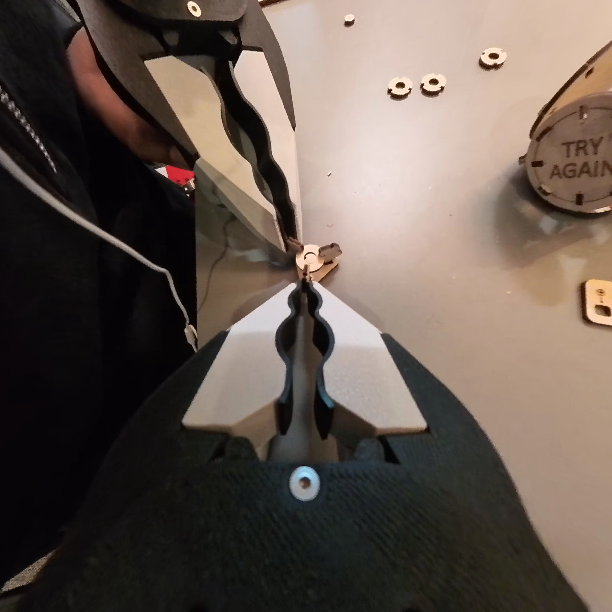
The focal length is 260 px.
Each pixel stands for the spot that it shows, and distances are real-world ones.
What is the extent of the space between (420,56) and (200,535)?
306mm

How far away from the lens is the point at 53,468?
126 mm

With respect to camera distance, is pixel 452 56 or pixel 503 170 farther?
pixel 452 56

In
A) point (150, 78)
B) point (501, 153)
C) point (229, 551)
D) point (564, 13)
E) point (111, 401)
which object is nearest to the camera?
point (229, 551)

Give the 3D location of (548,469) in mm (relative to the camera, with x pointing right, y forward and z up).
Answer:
(118, 124, -79)

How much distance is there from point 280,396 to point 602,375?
0.562ft

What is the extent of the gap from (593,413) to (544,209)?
0.386 ft

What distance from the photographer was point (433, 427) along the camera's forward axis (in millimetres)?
64

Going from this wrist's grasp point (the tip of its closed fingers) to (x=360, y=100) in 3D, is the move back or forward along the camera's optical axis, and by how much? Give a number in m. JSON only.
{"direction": "forward", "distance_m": 0.047}

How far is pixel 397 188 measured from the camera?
0.176 metres

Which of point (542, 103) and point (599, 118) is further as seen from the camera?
point (542, 103)

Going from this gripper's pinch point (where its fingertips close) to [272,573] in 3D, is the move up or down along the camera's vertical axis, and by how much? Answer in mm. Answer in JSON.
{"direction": "down", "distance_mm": 56}

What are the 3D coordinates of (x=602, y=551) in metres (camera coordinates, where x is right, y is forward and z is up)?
(0.132, 0.114, -0.109)

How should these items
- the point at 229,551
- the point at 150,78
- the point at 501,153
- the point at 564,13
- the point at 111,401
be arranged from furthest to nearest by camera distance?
the point at 564,13
the point at 501,153
the point at 111,401
the point at 150,78
the point at 229,551

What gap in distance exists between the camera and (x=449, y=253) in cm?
15.9

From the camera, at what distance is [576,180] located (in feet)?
0.433

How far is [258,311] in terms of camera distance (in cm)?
10.6

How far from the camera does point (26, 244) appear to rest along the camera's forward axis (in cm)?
10.7

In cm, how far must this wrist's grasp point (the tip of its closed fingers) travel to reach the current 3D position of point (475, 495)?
11.9

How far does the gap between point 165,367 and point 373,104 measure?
248 mm

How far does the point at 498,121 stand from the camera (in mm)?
180

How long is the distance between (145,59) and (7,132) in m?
0.062

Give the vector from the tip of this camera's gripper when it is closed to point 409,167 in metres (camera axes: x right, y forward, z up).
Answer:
(0.072, 0.026, 0.082)

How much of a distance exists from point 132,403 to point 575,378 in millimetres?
255

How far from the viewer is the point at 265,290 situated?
16.7cm

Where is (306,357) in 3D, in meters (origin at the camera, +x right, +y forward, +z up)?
(0.000, 0.153, -0.031)

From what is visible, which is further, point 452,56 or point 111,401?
point 452,56
